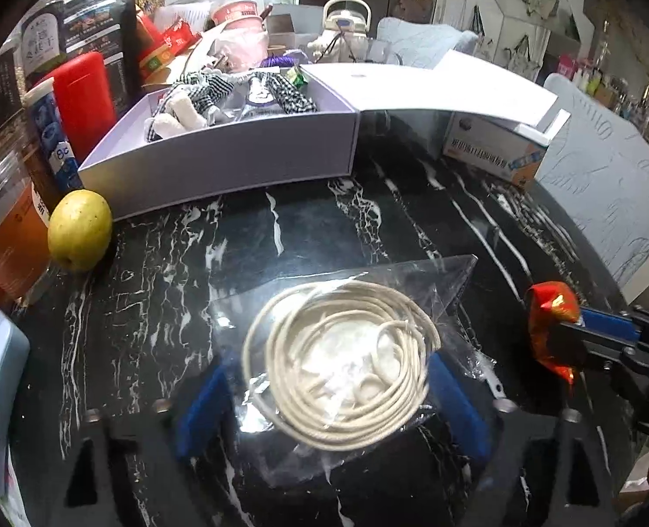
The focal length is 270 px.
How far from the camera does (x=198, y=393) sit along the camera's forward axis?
0.249ft

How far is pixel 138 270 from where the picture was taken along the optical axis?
0.482ft

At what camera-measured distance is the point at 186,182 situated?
0.580 ft

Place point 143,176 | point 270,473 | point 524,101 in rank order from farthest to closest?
point 524,101
point 143,176
point 270,473

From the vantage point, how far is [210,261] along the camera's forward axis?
0.155 meters

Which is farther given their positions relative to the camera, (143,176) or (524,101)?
(524,101)

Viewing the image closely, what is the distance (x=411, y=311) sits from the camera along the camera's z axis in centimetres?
11.8

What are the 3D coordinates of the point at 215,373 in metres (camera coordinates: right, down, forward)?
(-0.042, 0.041, 0.089)

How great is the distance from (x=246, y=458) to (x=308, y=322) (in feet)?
0.222

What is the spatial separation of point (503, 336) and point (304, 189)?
0.574 ft

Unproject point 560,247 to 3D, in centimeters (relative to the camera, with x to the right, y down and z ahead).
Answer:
(23.6, -2.0, 19.2)

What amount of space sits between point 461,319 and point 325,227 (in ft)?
0.342

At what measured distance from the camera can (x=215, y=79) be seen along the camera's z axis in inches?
8.96

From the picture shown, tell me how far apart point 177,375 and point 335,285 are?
0.090 m

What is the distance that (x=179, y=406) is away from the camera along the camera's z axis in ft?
0.221

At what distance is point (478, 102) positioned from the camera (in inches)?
8.52

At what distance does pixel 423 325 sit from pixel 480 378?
0.162 feet

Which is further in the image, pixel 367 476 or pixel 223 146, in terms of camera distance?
pixel 223 146

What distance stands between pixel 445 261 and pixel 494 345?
6.4 cm

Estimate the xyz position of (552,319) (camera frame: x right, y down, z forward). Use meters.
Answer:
(0.112, 0.026, 0.094)

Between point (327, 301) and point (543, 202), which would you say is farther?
point (543, 202)

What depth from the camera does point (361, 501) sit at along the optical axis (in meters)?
0.079

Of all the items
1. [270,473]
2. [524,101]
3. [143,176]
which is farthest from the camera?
[524,101]
